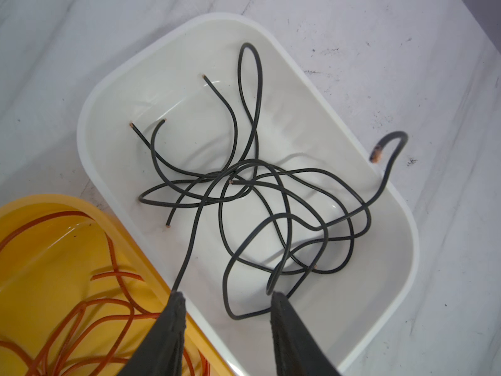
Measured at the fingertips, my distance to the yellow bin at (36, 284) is 19 centimetres.
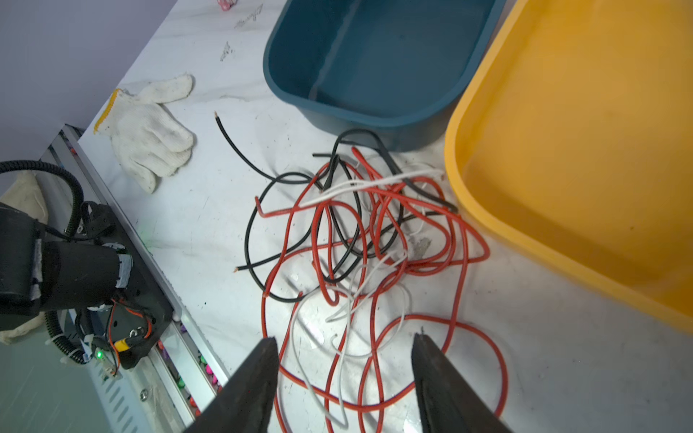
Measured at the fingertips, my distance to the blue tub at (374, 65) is 24 centimetres.
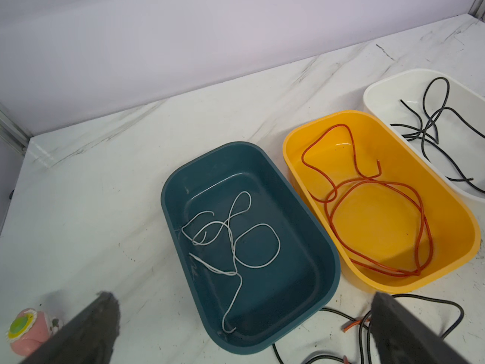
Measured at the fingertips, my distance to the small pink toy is 33 centimetres.
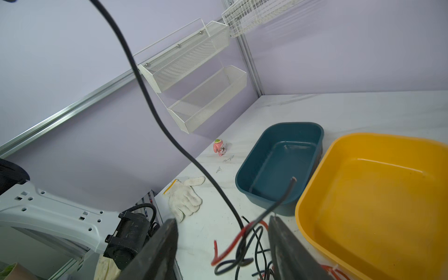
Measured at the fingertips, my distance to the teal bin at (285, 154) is 41 centimetres.
